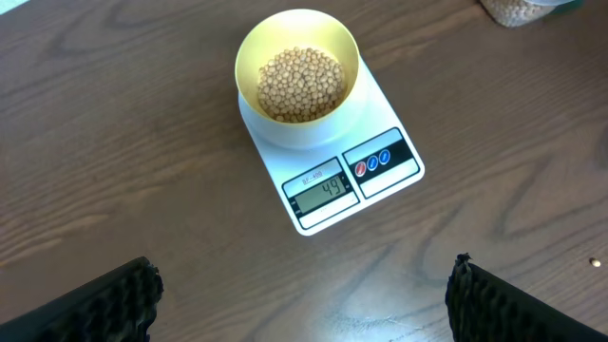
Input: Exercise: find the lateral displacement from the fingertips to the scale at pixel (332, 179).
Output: right 29 mm
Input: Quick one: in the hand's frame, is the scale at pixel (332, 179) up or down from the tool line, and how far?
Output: down 80 mm
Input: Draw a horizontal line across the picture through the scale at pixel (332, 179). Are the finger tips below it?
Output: yes
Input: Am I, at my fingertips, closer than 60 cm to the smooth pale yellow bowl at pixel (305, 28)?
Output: yes
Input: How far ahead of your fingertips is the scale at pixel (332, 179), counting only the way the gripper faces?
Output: 221 mm
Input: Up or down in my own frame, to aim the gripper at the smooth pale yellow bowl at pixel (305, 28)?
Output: up
